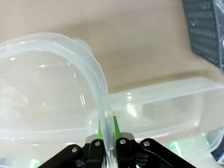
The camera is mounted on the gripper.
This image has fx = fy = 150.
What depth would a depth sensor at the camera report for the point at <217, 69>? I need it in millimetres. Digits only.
338
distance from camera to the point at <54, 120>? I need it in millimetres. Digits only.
359
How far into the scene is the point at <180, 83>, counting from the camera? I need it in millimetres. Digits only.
346
